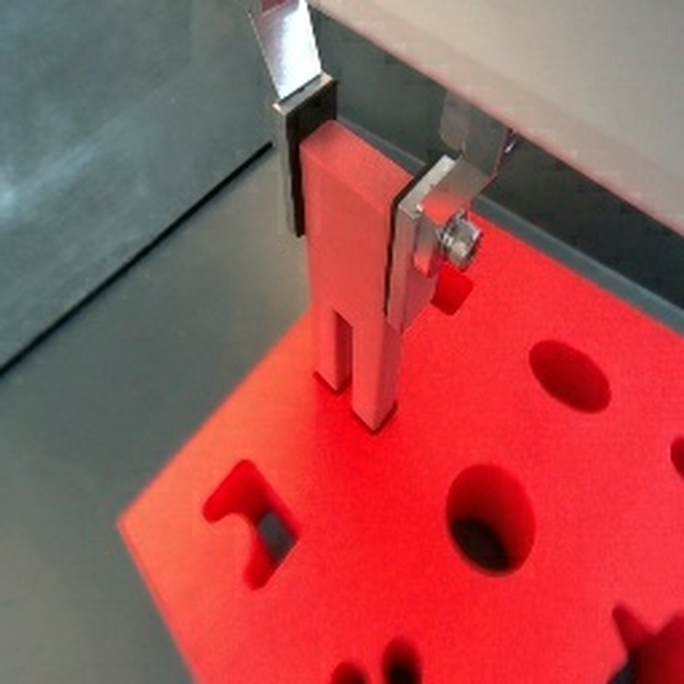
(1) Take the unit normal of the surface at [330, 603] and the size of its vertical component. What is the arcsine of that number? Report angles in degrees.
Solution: 89°
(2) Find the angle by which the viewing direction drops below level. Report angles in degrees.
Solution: 52°
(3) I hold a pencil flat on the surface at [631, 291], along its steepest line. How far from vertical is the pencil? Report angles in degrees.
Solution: 90°
